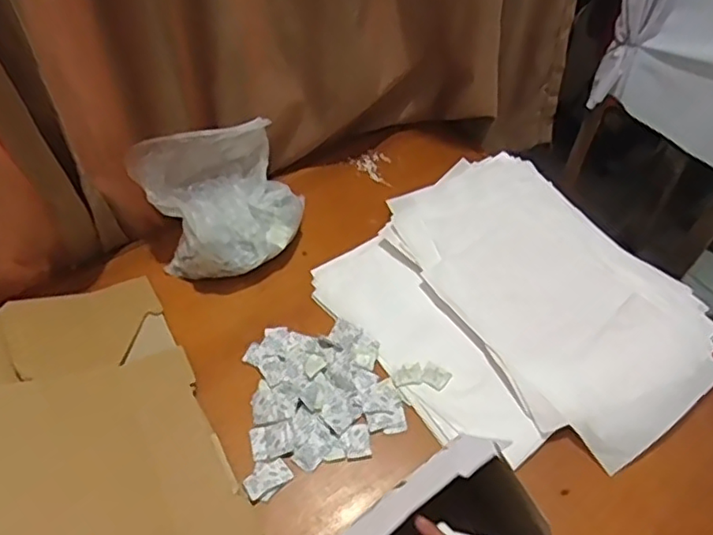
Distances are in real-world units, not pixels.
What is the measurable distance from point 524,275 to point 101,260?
0.62 metres

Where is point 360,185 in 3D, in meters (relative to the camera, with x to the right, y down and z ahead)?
(0.006, -0.131, 1.007)

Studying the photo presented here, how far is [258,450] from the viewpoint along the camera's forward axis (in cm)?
73.9

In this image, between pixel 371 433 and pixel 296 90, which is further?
pixel 296 90

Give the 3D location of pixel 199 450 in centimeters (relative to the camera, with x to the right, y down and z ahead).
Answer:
(-18.4, 21.3, 73.4)

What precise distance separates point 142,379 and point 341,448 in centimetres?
25.9

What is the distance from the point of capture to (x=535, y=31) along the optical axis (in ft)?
3.47

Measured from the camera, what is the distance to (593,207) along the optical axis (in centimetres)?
208.2

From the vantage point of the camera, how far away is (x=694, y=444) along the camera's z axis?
74.1cm

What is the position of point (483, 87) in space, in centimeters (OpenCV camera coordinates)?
(19.6, -27.7, 96.7)

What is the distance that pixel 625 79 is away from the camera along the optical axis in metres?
1.14

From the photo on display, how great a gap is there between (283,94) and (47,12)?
34.1cm

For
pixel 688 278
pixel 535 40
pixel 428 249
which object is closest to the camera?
pixel 428 249

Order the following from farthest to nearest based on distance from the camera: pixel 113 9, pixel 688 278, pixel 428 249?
1. pixel 688 278
2. pixel 428 249
3. pixel 113 9

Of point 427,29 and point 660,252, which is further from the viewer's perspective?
point 660,252

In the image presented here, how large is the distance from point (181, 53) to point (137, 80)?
6.4cm

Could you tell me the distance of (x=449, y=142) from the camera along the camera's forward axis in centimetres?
105.6

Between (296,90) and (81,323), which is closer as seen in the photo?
(81,323)

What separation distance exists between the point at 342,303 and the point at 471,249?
0.646ft

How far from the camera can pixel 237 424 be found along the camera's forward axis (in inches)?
29.84

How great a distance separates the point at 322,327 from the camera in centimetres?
84.5

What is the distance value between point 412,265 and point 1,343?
52.4cm

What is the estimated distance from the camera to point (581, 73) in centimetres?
176.0
